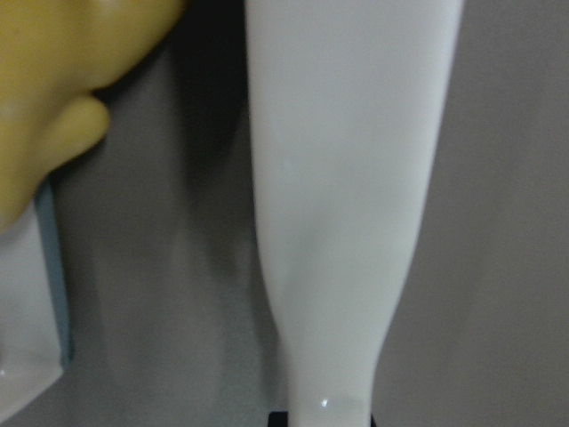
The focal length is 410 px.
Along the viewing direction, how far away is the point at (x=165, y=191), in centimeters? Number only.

14.2

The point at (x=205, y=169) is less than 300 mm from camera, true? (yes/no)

yes

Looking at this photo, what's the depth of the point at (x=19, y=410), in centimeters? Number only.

17.1

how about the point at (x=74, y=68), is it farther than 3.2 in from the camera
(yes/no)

yes

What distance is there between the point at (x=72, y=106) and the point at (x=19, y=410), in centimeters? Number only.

13.8

